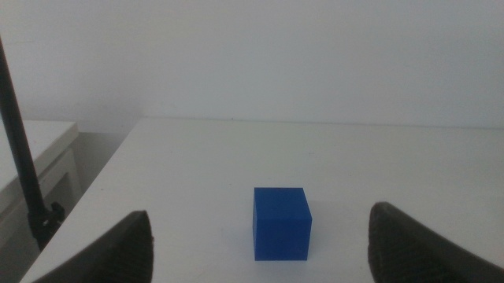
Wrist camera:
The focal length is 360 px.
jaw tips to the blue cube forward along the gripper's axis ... 17cm
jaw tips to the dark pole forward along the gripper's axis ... 31cm
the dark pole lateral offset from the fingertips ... left 29cm
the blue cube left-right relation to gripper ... right
